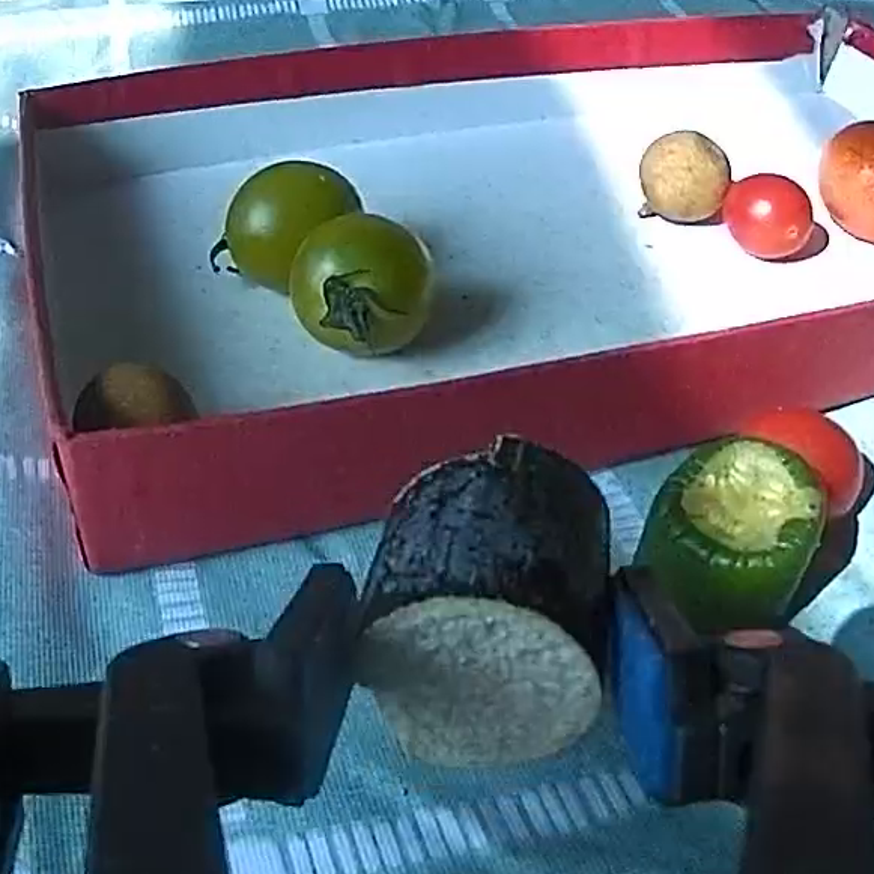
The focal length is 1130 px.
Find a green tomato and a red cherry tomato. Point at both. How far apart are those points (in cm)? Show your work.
Green tomato: at (363, 277), depth ≈ 25.2 cm
Red cherry tomato: at (772, 215), depth ≈ 31.6 cm
Gap across the image ≈ 11.2 cm
Depth gap = 31.6 − 25.2 = 6.4 cm
Straight-line distance = √(gap across the image² + depth gap²) = √(11.2² + 6.4²) = 12.9 cm
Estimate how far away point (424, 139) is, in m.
0.382
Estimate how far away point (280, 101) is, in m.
0.362
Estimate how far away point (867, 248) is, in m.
0.337
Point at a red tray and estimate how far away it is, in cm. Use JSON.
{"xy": [530, 134], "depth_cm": 38.7}
